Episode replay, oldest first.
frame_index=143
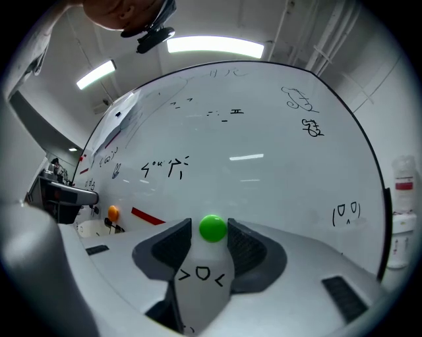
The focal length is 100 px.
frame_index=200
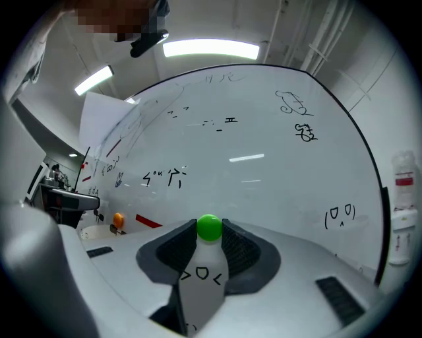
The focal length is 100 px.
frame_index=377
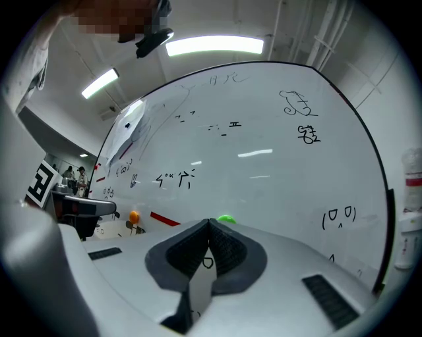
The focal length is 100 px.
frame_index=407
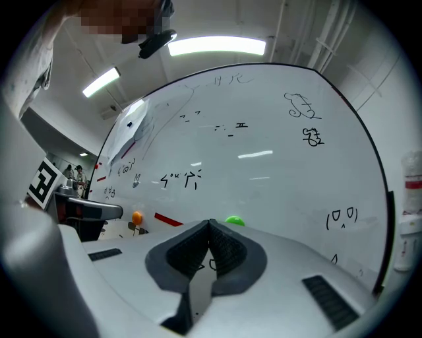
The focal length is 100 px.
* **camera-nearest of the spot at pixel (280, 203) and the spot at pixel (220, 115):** the spot at pixel (280, 203)
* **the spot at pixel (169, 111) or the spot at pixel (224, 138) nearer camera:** the spot at pixel (224, 138)
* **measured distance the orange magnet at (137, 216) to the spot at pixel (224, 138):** 25 cm
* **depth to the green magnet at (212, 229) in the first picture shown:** 11 cm
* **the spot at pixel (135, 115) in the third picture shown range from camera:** 37 cm
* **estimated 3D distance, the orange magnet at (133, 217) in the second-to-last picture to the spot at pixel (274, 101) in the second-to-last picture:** 42 cm
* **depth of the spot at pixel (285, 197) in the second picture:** 11 cm
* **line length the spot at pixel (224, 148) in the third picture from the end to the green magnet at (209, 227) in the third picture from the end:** 12 cm
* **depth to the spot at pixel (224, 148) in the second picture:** 16 cm
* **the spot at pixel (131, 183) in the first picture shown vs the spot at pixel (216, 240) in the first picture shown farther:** the spot at pixel (131, 183) in the first picture shown
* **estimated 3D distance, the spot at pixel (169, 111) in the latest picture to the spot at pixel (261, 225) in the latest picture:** 38 cm
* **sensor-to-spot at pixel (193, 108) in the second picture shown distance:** 22 cm
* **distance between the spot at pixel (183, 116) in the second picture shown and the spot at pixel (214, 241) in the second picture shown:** 25 cm
